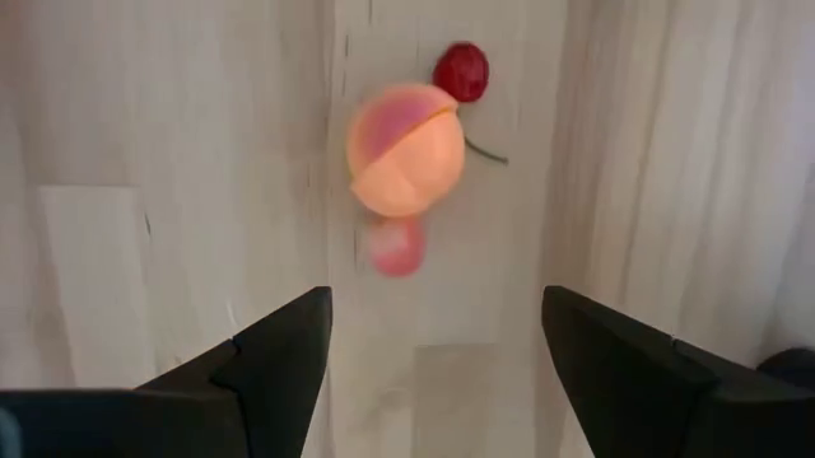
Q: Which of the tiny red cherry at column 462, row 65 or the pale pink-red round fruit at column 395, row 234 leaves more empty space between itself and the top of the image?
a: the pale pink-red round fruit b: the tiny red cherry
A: a
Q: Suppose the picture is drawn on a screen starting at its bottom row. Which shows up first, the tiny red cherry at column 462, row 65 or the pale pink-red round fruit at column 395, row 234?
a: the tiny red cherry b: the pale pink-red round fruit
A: b
